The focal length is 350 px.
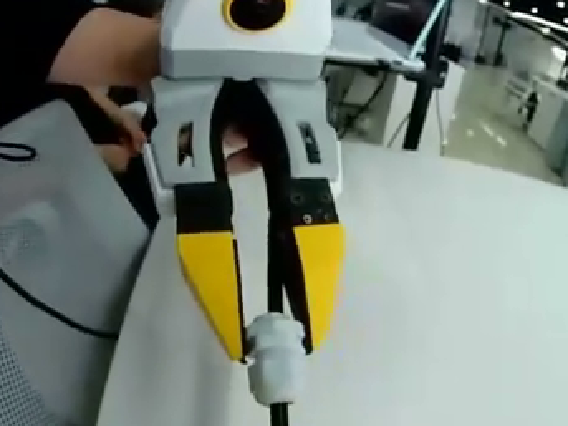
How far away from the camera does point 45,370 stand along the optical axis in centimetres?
17.6

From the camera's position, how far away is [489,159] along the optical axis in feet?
8.360

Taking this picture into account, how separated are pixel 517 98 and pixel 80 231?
4.758 m

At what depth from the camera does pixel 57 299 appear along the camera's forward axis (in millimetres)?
208

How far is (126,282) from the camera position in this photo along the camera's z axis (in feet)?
0.960

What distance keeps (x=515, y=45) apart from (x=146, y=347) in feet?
18.148

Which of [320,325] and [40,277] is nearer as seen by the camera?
[320,325]

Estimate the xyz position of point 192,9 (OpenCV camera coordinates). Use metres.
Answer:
(-0.034, -0.083, 0.120)

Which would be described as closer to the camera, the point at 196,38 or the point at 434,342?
the point at 196,38

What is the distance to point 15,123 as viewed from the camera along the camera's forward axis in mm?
201

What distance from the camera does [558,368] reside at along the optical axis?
241 mm

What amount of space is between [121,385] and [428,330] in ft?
0.819

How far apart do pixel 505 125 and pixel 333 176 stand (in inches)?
172.97

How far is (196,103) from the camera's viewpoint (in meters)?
0.150

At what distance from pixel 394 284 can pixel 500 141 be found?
347.0 centimetres

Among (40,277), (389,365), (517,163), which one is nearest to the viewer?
(40,277)

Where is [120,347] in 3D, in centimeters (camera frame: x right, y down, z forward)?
(-12.5, 9.8, 23.1)

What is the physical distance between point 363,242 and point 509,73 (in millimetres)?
5168

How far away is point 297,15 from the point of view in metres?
0.130

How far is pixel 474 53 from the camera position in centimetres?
440.2

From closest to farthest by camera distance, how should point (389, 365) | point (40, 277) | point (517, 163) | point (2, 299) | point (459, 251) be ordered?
point (2, 299) → point (40, 277) → point (389, 365) → point (459, 251) → point (517, 163)

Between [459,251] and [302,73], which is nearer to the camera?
[302,73]

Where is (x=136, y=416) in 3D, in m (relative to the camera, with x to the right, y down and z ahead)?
(-0.098, 0.132, 0.189)
